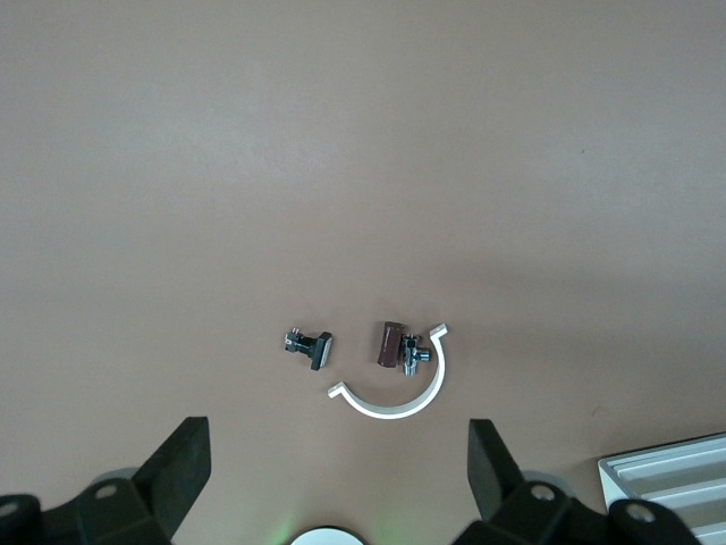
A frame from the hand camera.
Q: Given 0.37 m, is the spot at pixel (x=370, y=234) nearer the camera than that? Write 1 for yes and 0 for no.
A: 0
Q: The spot at pixel (x=214, y=235) is how far from the spot at pixel (x=221, y=410)? Use a full sentence.
A: A string stretched from the spot at pixel (x=221, y=410) to the spot at pixel (x=214, y=235) would measure 0.272 m.
Q: How far is the spot at pixel (x=497, y=97) from me, looking through this camera? Use a full sentence.
A: The distance from the camera to the spot at pixel (x=497, y=97) is 0.587 m.
Q: Work out how far the spot at pixel (x=238, y=460) is from the camera's viewpoint. Use a full sentence.
A: The depth at the spot at pixel (x=238, y=460) is 0.697 m.
Q: What distance is the spot at pixel (x=214, y=235) from the camera at? Use a full sentence.
A: Measured from the camera, the spot at pixel (x=214, y=235) is 0.632 m away.
